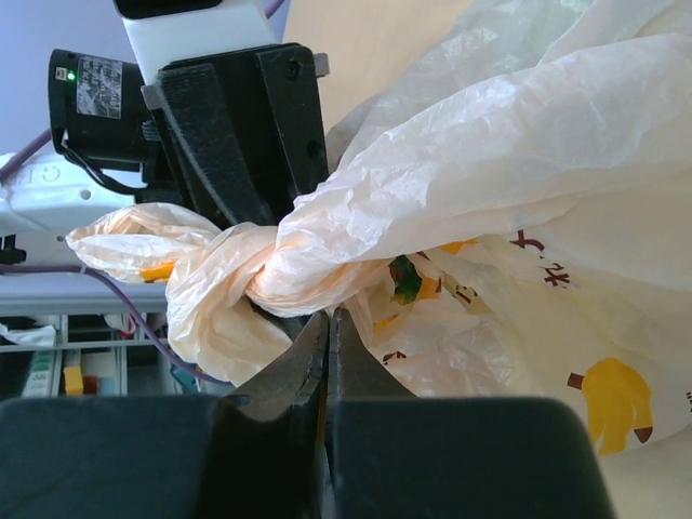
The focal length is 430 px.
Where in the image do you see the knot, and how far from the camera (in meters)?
(281,266), 0.137 meters

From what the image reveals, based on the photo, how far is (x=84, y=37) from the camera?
62.9 cm

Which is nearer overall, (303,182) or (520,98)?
(520,98)

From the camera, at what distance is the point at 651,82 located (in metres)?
0.105

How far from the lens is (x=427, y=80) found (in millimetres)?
188

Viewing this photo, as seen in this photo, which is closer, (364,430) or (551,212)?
(364,430)

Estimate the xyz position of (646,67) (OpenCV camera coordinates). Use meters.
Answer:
(0.074, -0.048, 0.105)

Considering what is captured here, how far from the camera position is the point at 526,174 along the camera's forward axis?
11.0 cm

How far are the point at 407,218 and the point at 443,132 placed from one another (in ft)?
0.083

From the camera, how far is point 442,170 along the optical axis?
0.110 metres

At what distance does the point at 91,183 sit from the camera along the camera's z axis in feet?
1.026

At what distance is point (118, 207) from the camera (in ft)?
1.039

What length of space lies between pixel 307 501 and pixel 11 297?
1.066 meters

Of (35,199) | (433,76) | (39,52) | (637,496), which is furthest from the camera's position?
(39,52)

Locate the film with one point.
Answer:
[606, 395]

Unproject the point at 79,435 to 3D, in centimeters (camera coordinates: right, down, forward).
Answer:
(-2.1, 1.3, 3.2)

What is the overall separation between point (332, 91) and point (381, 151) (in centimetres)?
45.8

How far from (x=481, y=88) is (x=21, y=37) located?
2.464ft

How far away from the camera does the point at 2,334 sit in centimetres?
208.7
